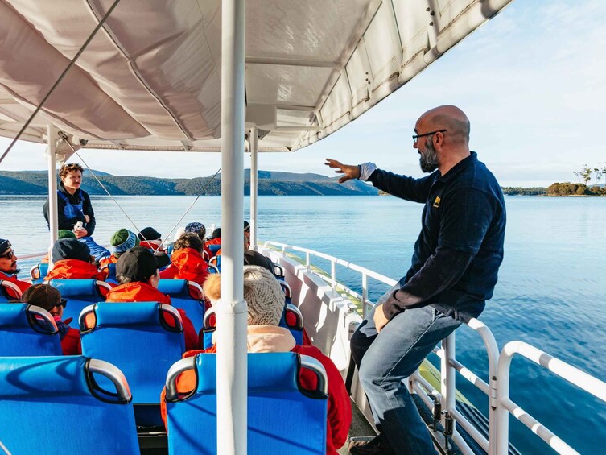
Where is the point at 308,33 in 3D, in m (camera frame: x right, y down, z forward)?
(0.04, -1.35, 2.86)

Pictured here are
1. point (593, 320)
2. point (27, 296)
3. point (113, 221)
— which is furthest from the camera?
point (113, 221)

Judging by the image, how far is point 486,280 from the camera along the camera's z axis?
1.50 metres

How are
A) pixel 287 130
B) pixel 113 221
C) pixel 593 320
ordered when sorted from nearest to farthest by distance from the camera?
pixel 287 130, pixel 593 320, pixel 113 221

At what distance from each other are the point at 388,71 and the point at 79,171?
11.3 feet

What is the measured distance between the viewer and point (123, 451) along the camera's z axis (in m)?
1.12

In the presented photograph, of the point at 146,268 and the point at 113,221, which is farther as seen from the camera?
the point at 113,221

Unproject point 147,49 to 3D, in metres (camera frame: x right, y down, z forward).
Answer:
(-0.55, -0.63, 1.43)

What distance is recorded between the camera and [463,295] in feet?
4.89

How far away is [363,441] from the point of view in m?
1.93

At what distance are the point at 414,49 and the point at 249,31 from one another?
1.30 meters

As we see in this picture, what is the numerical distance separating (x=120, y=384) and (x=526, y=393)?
8062mm

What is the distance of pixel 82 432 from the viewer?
3.57 ft

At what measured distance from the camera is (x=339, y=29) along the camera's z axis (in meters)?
2.77

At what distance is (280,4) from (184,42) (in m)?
1.18

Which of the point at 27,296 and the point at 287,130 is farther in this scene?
the point at 287,130

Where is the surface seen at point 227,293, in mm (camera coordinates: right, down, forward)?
(-182, 158, 979)

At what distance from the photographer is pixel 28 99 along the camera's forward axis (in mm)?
1776

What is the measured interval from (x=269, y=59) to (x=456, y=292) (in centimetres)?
269

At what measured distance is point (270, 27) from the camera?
112 inches

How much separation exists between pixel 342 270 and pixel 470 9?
20.6 m

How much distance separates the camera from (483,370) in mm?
8229

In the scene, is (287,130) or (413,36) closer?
(413,36)
